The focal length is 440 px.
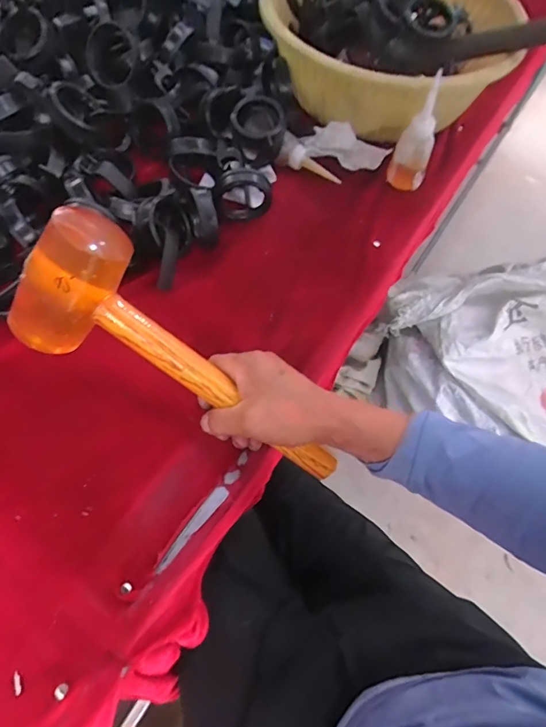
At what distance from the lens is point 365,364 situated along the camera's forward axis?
1094 millimetres

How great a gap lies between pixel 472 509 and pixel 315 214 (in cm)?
42.5

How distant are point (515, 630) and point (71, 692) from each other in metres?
1.217

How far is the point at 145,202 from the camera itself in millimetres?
521

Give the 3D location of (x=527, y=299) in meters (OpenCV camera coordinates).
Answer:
(0.586, -0.148, 1.024)

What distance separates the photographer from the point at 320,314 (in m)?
0.542

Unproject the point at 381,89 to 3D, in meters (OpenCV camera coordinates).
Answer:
(0.147, -0.372, 0.604)

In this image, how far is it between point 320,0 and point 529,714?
98.1cm

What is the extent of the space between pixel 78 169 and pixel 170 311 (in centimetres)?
22.0

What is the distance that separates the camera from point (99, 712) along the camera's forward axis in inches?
13.50

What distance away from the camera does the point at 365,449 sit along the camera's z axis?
1.229ft

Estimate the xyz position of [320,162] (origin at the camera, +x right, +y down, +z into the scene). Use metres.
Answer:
(0.068, -0.283, 0.626)

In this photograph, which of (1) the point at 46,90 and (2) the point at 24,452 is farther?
(1) the point at 46,90

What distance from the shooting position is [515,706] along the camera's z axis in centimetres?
38.2

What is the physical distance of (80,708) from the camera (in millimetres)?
337

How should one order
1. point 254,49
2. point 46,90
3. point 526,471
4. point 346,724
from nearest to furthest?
point 526,471 → point 346,724 → point 46,90 → point 254,49

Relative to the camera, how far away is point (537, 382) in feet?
3.754

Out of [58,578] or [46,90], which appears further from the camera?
[46,90]

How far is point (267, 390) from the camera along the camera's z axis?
1.243ft

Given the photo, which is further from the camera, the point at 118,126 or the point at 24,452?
the point at 118,126

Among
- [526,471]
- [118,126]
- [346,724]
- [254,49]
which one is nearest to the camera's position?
[526,471]

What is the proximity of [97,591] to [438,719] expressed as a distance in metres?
0.297

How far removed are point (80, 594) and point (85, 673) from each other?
0.057 m
